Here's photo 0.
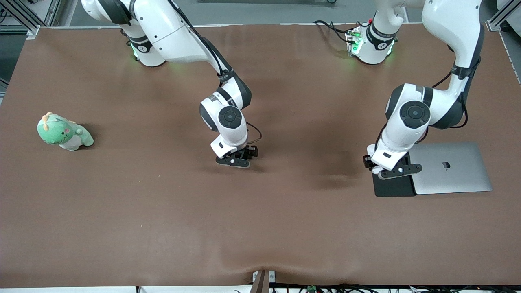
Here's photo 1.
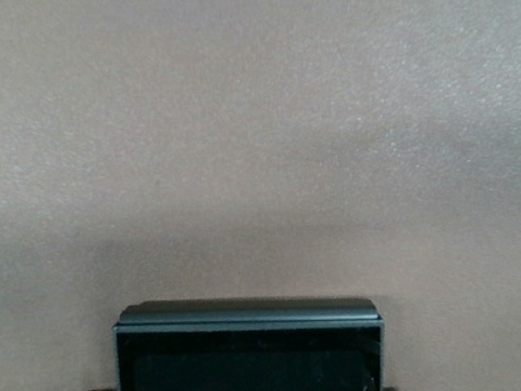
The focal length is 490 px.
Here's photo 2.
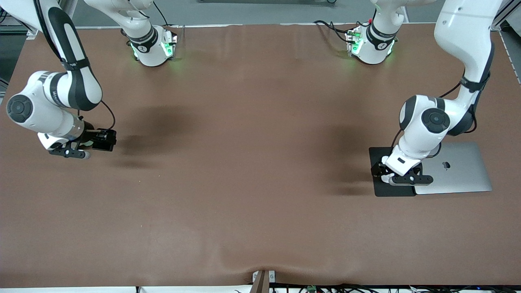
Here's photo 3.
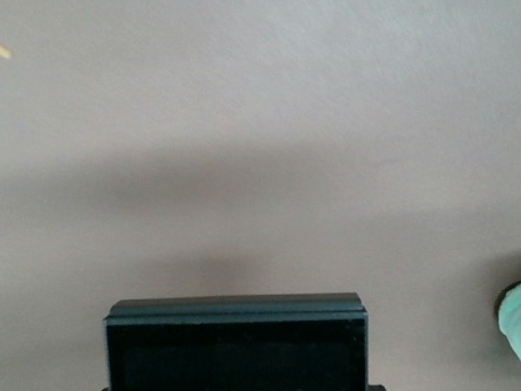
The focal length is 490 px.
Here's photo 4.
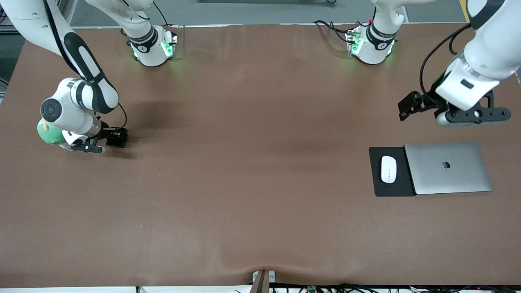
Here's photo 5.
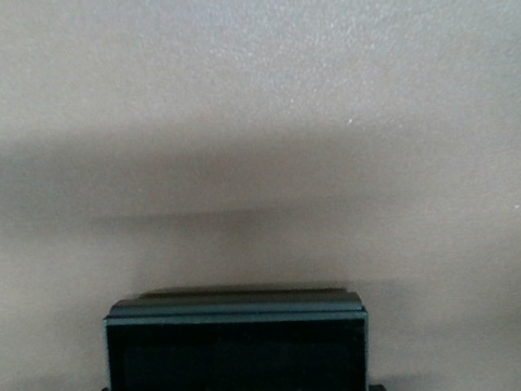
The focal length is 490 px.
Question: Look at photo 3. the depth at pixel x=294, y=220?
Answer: Approx. 24.5 centimeters

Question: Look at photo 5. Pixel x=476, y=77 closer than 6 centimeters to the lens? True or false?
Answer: False

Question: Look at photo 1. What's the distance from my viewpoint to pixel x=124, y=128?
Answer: Approx. 14.0 centimeters

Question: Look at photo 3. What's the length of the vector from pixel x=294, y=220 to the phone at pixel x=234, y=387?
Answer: Approx. 12.0 centimeters

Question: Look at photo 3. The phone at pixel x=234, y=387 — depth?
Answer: Approx. 13.6 centimeters

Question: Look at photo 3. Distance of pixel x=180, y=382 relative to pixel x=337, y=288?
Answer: Approx. 13.2 centimeters

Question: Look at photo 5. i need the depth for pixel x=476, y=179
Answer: Approx. 13.5 centimeters

